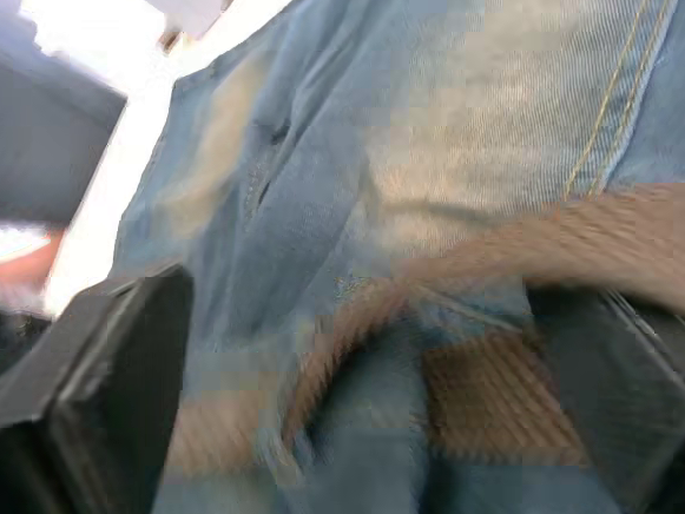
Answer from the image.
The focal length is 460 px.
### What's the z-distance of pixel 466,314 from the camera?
4.7 inches

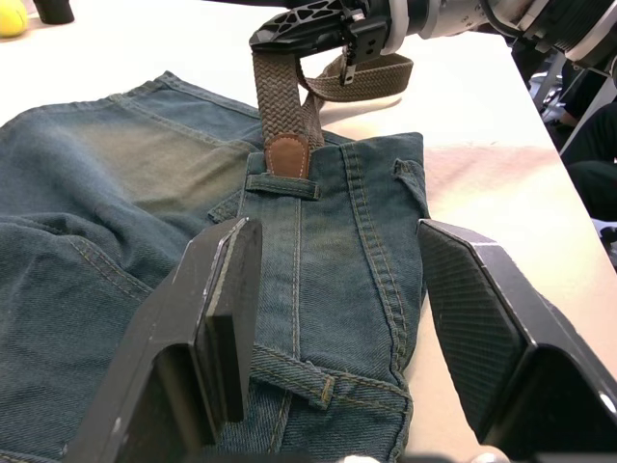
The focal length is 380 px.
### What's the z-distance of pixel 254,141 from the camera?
13.4 inches

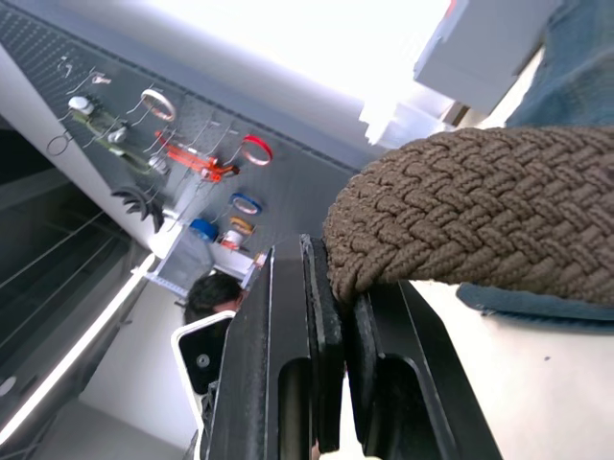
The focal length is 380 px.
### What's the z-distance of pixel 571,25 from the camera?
14.9 inches

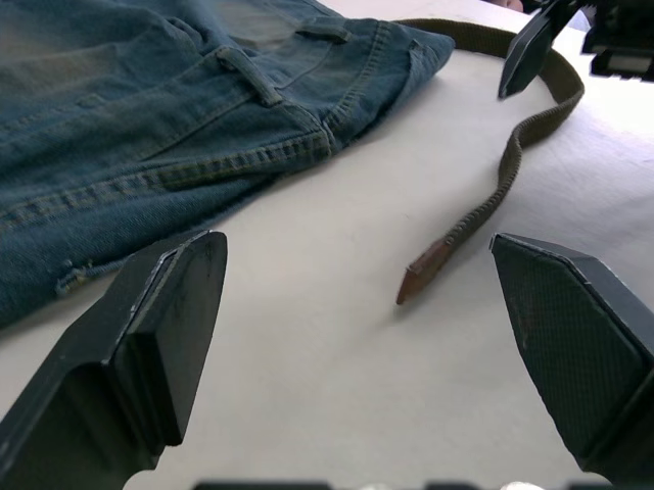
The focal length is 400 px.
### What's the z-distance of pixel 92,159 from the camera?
9.3 inches

